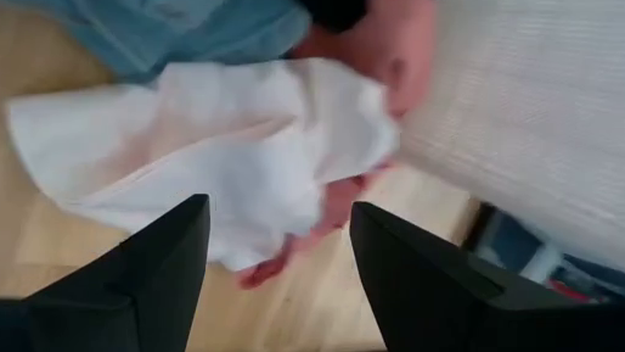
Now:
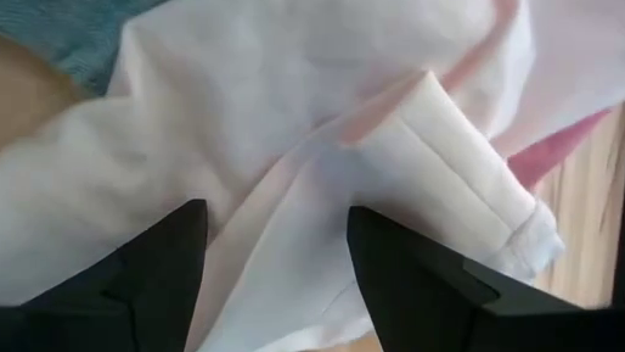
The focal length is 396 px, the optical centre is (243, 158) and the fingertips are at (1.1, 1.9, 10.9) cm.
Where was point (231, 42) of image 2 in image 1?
[207, 89]
